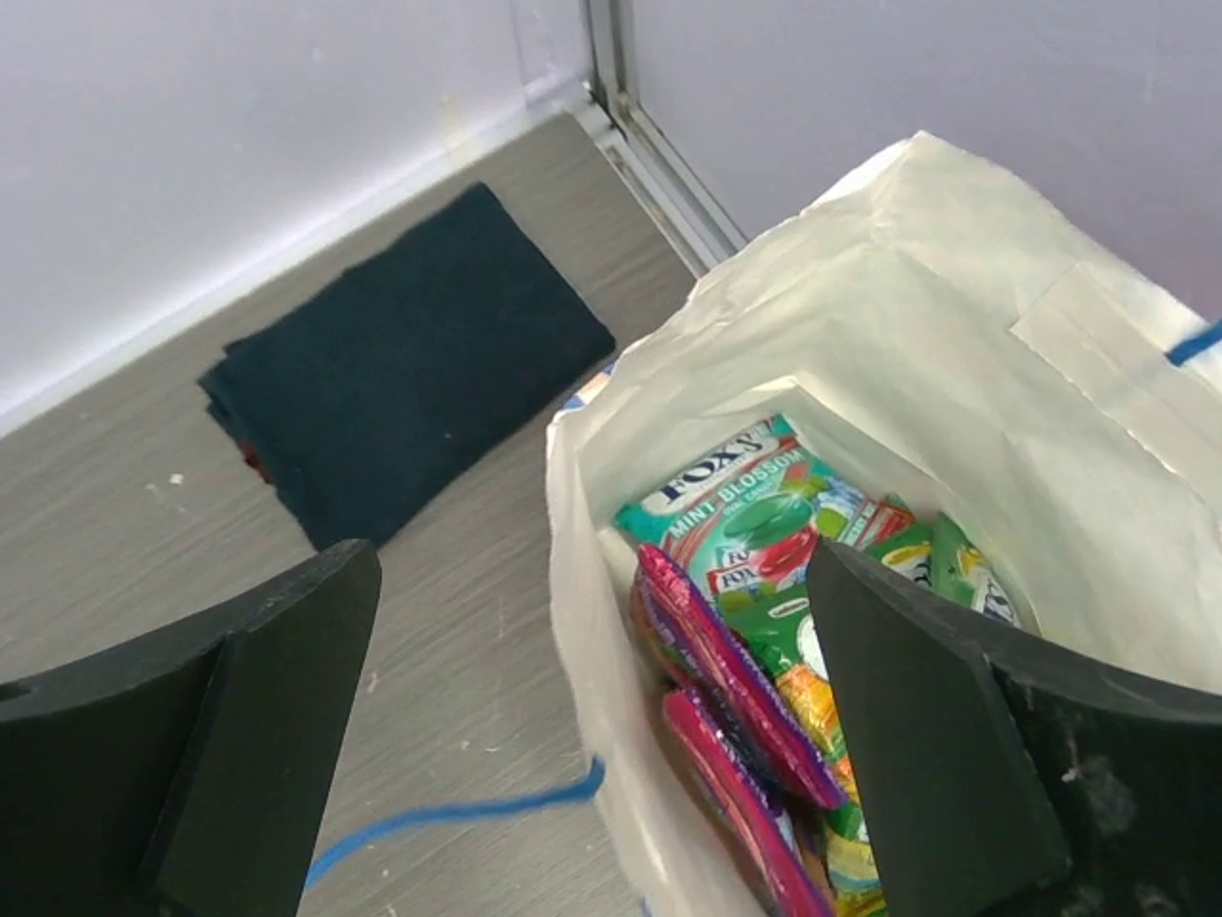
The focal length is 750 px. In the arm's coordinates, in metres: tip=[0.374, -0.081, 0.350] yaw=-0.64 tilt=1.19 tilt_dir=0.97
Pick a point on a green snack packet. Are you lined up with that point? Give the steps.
Green snack packet: pixel (965, 581)
Spot straight below the gripper: (647, 655)
Offset right in the picture: about 0.164 m
Offset up in the picture: about 0.033 m
Picture right, in the arm's axes = (cos(yaw), sin(yaw)) = (cos(-0.64), sin(-0.64)) = (0.802, -0.597)
Picture up, in the arm's axes = (-sin(yaw), cos(yaw)) = (0.597, 0.802)
Move = offset right * picture right + offset up * picture up = 0.164 * (0.802, -0.597) + 0.033 * (0.597, 0.802) = (0.151, -0.071) m
Target = tip + move = (0.374, -0.081) + (0.151, -0.071) = (0.525, -0.152) m
Distance to move = sqrt(0.151^2 + (-0.071)^2) = 0.167 m
Lined up (within 0.02 m)? 0.167 >= 0.02, so no
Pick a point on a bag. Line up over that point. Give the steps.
Bag: pixel (944, 339)
Spot straight below the gripper: (647, 655)
Offset right in the picture: about 0.133 m
Offset up in the picture: about 0.119 m
Picture right, in the arm's axes = (cos(yaw), sin(yaw)) = (cos(-0.64), sin(-0.64)) = (0.802, -0.597)
Picture up, in the arm's axes = (-sin(yaw), cos(yaw)) = (0.597, 0.802)
Move = offset right * picture right + offset up * picture up = 0.133 * (0.802, -0.597) + 0.119 * (0.597, 0.802) = (0.178, 0.016) m
Target = tip + move = (0.374, -0.081) + (0.178, 0.016) = (0.552, -0.065) m
Distance to move = sqrt(0.178^2 + 0.016^2) = 0.179 m
Lined up before moving (within 0.02 m)? 0.179 >= 0.02, so no
